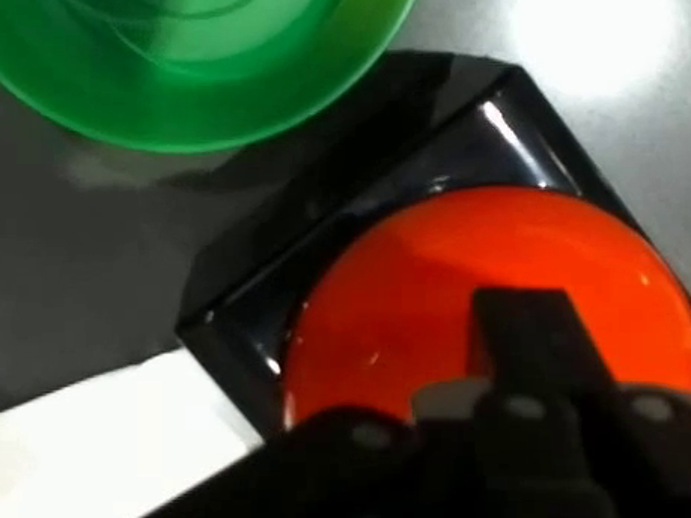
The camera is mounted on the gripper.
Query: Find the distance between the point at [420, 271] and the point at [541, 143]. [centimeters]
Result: Around 4.3cm, point to point.
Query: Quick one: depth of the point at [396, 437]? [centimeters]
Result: The depth is 12.0cm.
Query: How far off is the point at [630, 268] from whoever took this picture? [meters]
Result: Approximately 0.220m.
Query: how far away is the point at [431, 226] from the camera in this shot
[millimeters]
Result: The point at [431, 226] sits about 222mm away.
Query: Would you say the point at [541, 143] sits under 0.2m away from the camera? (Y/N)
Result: N
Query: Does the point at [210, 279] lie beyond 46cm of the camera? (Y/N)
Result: N
